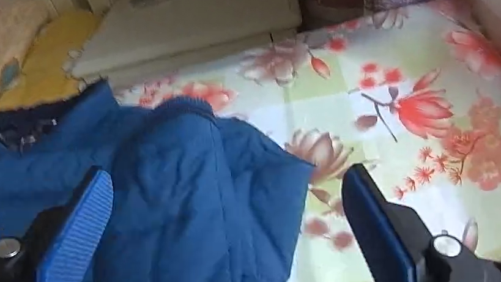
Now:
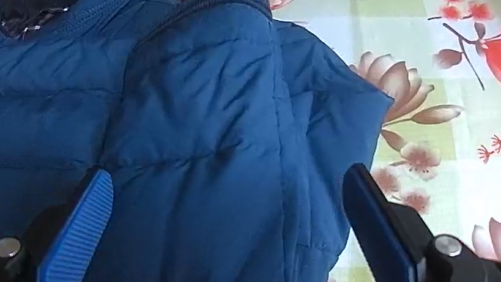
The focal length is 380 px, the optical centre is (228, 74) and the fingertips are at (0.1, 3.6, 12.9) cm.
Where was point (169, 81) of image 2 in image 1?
[143, 175]
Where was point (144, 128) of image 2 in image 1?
[129, 208]
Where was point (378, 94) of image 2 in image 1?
[302, 164]
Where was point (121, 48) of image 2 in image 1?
[105, 154]
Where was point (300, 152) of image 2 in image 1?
[242, 213]
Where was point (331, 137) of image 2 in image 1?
[266, 201]
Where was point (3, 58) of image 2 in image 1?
[15, 168]
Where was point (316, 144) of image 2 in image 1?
[257, 206]
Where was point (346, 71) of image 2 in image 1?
[277, 150]
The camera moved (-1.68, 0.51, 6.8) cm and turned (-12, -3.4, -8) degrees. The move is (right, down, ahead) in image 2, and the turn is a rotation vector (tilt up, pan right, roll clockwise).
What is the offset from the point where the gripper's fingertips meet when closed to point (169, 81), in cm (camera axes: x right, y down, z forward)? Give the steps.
In image 1: (143, 175)
Lens distortion: small
Without the rotation = (143, 175) rotated by (12, 3.4, 8) degrees = (161, 82)
Shift in x = 161 − 169 = -8 px, too small to triangulate
Estimated depth ≈ 14.5 cm
Right of the camera = (x − centre x) × depth / focal length = (169 − 228) × 14.5 / 380 = -2.3 cm
Down from the camera = (y − centre y) × depth / focal length = (81 − 74) × 14.5 / 380 = 0.3 cm
Offset = (right, down, depth) − fingertips = (-2.3, 0.3, 14.5) − (0.1, 3.6, 12.9) = (-2.4, -3.3, 1.6) cm
Between the fingers? no
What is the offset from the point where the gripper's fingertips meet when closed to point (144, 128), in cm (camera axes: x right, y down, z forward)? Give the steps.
In image 1: (129, 208)
Lens distortion: too large to triangulate
Estimated depth ≈ 13.7 cm
Right of the camera = (x − centre x) × depth / focal length = (144 − 228) × 13.7 / 380 = -3.0 cm
Down from the camera = (y − centre y) × depth / focal length = (128 − 74) × 13.7 / 380 = 1.9 cm
Offset = (right, down, depth) − fingertips = (-3.0, 1.9, 13.7) − (0.1, 3.6, 12.9) = (-3.1, -1.7, 0.8) cm
Between the fingers? maybe
